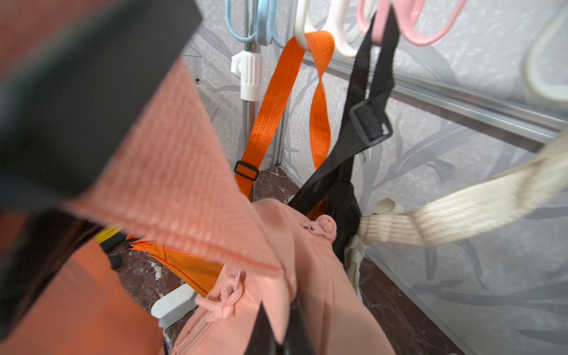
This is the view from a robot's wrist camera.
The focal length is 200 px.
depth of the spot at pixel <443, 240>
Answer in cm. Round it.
That's 13 centimeters.
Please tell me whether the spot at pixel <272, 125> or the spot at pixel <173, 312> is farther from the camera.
The spot at pixel <173, 312> is the farther one.
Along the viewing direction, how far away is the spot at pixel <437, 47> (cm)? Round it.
The depth is 35 centimeters.
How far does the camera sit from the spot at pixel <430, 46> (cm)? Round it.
The spot at pixel <430, 46> sits about 36 centimeters away.
